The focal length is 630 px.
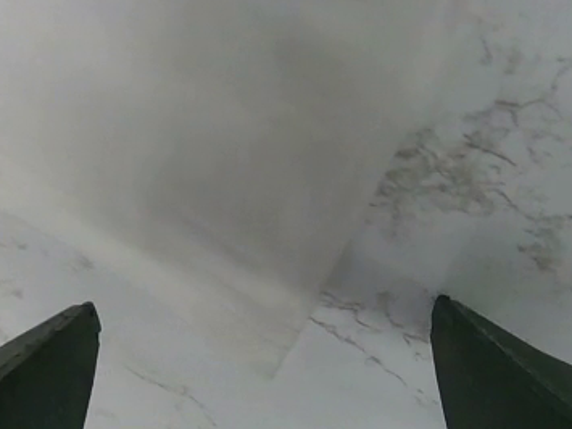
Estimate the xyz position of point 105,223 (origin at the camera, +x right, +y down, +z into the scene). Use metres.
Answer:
(-0.051, 0.003, 0.176)

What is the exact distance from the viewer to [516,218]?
5.16 inches

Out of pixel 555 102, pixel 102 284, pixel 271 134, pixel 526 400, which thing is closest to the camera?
pixel 526 400

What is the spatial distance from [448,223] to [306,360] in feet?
0.207

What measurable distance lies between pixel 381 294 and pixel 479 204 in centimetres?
3.6

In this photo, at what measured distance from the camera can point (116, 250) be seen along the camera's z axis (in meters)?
0.181

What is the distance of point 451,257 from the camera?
14.2cm

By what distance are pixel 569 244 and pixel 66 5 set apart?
121 millimetres

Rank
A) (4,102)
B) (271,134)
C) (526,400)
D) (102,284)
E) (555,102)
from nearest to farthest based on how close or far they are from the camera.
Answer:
1. (526,400)
2. (555,102)
3. (271,134)
4. (4,102)
5. (102,284)

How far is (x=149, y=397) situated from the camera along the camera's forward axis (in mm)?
217

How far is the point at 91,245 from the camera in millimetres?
184

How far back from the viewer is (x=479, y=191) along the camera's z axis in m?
0.131

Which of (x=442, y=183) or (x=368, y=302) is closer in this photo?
(x=442, y=183)

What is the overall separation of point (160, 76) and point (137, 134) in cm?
1.8

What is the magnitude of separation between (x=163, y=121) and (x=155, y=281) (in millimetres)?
53

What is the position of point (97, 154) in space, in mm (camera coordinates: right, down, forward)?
(-49, -16, 163)

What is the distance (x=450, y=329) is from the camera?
13.4 centimetres

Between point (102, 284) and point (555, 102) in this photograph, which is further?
point (102, 284)

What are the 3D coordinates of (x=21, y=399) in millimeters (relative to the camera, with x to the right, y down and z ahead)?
(-43, 30, 99)

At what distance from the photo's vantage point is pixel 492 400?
108 millimetres

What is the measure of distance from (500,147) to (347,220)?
0.125 feet

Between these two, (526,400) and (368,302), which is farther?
(368,302)

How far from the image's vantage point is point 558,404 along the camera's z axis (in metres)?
0.085
